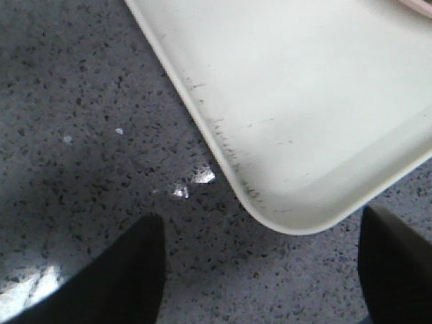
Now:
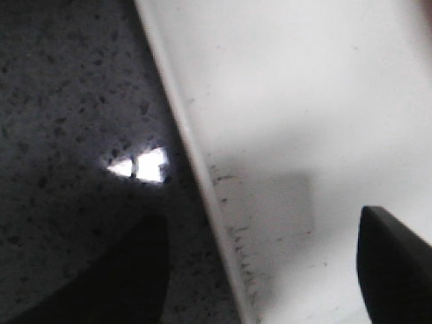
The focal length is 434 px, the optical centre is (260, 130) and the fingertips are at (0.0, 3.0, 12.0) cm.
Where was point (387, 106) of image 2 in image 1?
[318, 20]
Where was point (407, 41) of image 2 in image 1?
out of view
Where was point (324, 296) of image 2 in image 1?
[295, 165]
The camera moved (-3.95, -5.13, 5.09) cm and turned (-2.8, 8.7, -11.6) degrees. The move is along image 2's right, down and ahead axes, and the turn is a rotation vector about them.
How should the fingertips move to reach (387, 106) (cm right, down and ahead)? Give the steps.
Same point in image 1: (318, 20)
Lens distortion: small
Corrected for the turn = (318, 20) rotated by (2.8, -8.7, 11.6) degrees = (276, 6)
Shift in x = 276 - 387 = -111 px
Pixels from centre = 276 - 260 = 16 px
Depth = (focal length * move right - pixels from centre * move ahead) / shift = (434 * (-3.95) - 16 * 5.09) / (-111) = (-1714.3 - 81.44) / (-111) = -1795.74 / (-111) = 16.2 cm
Right of the camera = (x - centre x) * depth / focal length = (387 - 260) * 16.2 / 434 = 4.7 cm
Down from the camera = (y - centre y) * depth / focal length = (106 - 130) * 16.2 / 434 = -0.9 cm
Offset = (right, down, depth) - fingertips = (4.7, -0.9, 16.2) - (0.0, 3.0, 12.0) = (4.7, -3.9, 4.2) cm
Between the fingers? no
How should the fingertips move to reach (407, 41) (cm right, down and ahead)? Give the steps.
Same point in image 1: out of view, so can't triangulate
Estimated depth ~ 16.1 cm
Right of the camera = (x - centre x) * depth / focal length = (407 - 260) * 16.1 / 434 = 5.5 cm
Down from the camera = (y - centre y) * depth / focal length = (41 - 130) * 16.1 / 434 = -3.3 cm
Offset = (right, down, depth) - fingertips = (5.5, -3.3, 16.1) - (0.0, 3.0, 12.0) = (5.5, -6.3, 4.1) cm
Between the fingers? no
